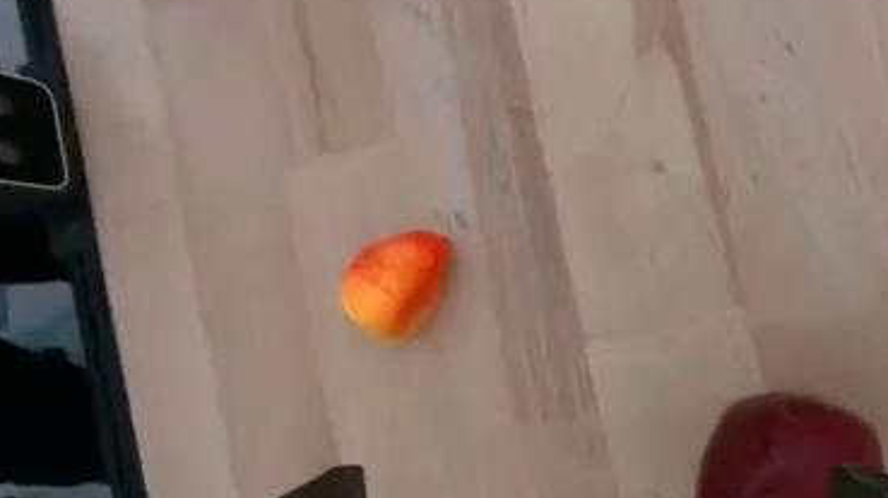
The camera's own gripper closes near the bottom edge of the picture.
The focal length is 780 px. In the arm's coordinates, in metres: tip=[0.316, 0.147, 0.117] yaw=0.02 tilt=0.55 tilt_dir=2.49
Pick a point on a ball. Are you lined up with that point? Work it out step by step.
Ball: pixel (785, 494)
Where the gripper would land: (715, 432)
Error right in the picture: about 0.017 m
Error up in the picture: about -0.011 m
Picture right, in the arm's axes = (cos(yaw), sin(yaw)) = (cos(0.02), sin(0.02)) = (1.000, 0.020)
Picture up, in the arm's axes = (-sin(yaw), cos(yaw)) = (-0.020, 1.000)
Move = error right * picture right + error up * picture up = 0.017 * (1.000, 0.020) + (-0.011) * (-0.020, 1.000) = (0.017, -0.011) m
Target = tip + move = (0.316, 0.147) + (0.017, -0.011) = (0.333, 0.136) m
Length of the move = sqrt(0.017^2 + (-0.011)^2) = 0.02025 m
Lined up (within 0.02 m)? 0.02025 >= 0.02, so no
